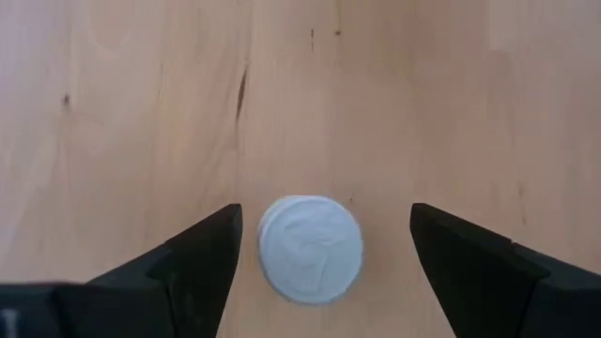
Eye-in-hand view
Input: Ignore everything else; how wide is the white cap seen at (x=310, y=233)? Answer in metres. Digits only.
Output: 0.030
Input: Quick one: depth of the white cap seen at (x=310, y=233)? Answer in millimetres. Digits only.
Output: 89
